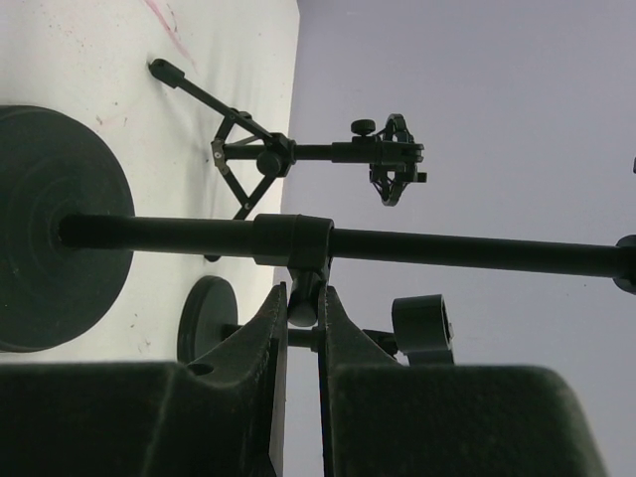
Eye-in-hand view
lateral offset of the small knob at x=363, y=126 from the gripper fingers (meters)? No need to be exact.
0.04m to the right
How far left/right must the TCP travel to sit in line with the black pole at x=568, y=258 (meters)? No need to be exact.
0.10m to the right
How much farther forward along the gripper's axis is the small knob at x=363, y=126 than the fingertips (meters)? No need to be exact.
0.22m
